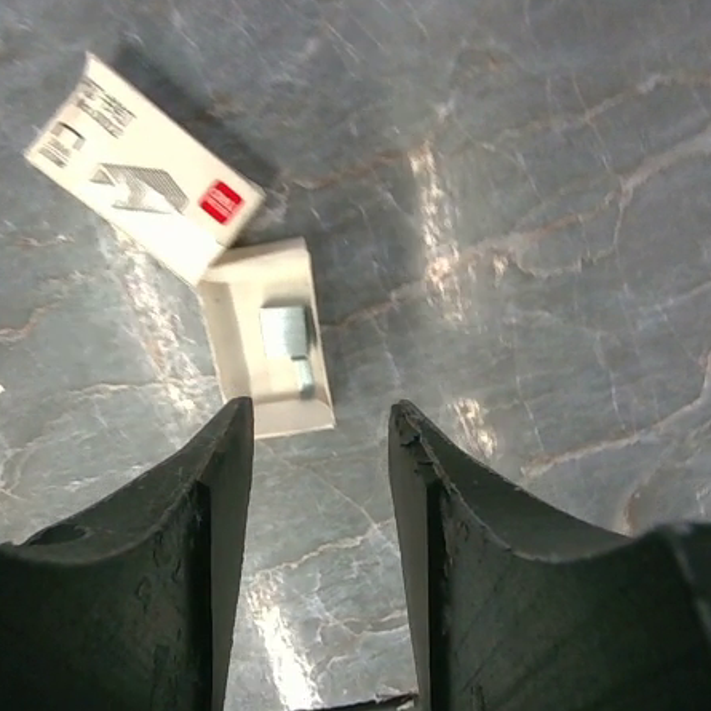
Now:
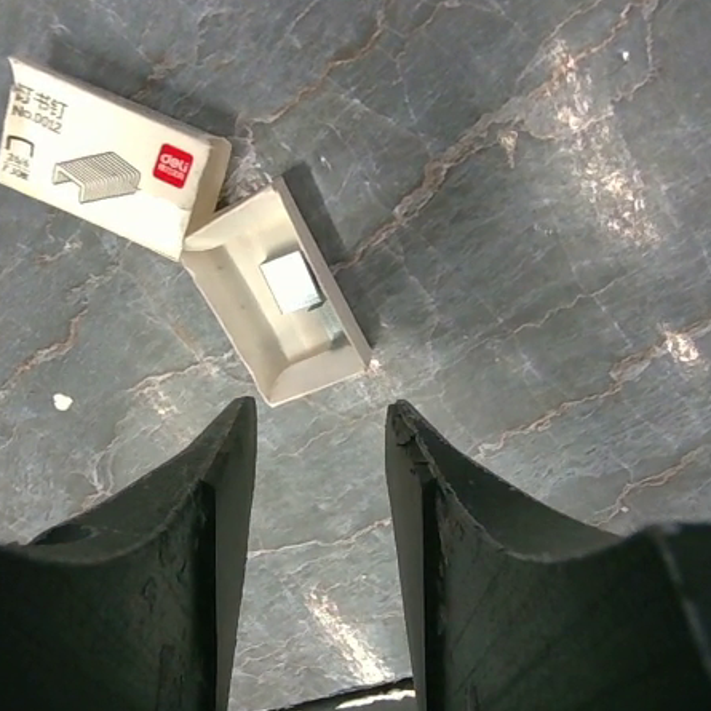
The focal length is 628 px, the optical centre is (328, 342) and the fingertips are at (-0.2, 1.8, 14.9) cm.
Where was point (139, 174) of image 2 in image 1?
[186, 200]
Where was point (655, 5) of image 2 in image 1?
[629, 201]
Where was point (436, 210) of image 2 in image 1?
[426, 303]
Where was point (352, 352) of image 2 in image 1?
[320, 405]
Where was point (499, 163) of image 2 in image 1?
[487, 280]
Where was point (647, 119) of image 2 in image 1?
[602, 279]
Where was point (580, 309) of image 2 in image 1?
[514, 411]
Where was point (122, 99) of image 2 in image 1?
[180, 125]
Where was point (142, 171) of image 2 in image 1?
[190, 198]
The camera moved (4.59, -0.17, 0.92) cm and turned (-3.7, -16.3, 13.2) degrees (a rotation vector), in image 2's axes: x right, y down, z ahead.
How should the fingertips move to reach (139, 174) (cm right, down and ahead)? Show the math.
Match in image 1: (186, 200)
Lens distortion: small
Without the rotation = (186, 200) rotated by (3.7, 16.3, -13.2) degrees = (332, 177)
Shift in x = 332 - 139 = 193 px
Pixels from centre = 332 - 328 = 4 px
Depth = (focal length × move right - pixels from centre × move ahead) / shift = (628 × 4.59 - 4 × 0.92) / 193 = (2882.52 - 3.68) / 193 = 2878.84 / 193 = 14.9 cm
Right of the camera = (x - centre x) × depth / focal length = (139 - 328) × 14.9 / 628 = -4.5 cm
Down from the camera = (y - centre y) × depth / focal length = (174 - 342) × 14.9 / 628 = -4.0 cm
Offset = (right, down, depth) - fingertips = (-4.5, -4.0, 14.9) - (-0.2, 1.8, 14.9) = (-4.3, -5.8, 0.0) cm
Would the fingertips close on that exact spot? no
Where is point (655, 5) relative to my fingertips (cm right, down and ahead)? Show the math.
Match in image 1: (629, 201)
Lens distortion: small
Without the rotation = (629, 201) rotated by (3.7, 16.3, -13.2) degrees = (841, 20)
Shift in x = 841 - 655 = 186 px
Pixels from centre = 841 - 328 = 513 px
Depth = (focal length × move right - pixels from centre × move ahead) / shift = (628 × 4.59 - 513 × 0.92) / 186 = (2882.52 - 471.96) / 186 = 2410.56 / 186 = 13.0 cm
Right of the camera ≈ 6.9 cm
Down from the camera ≈ -7.1 cm
Offset = (right, down, depth) - fingertips = (6.9, -7.1, 13.0) - (-0.2, 1.8, 14.9) = (7.1, -8.9, -1.9) cm
Would the fingertips close on that exact spot? no
